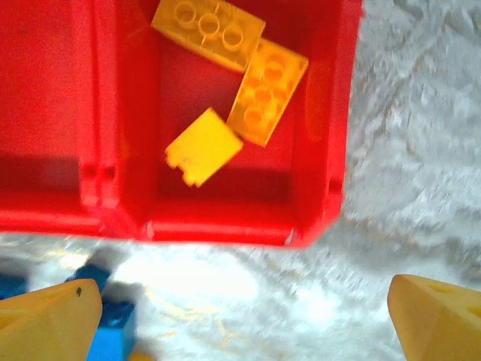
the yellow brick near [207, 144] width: 3.9 cm.
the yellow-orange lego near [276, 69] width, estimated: 3.2 cm.
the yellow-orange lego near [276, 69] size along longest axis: 6.0 cm.
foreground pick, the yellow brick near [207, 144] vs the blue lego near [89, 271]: The yellow brick.
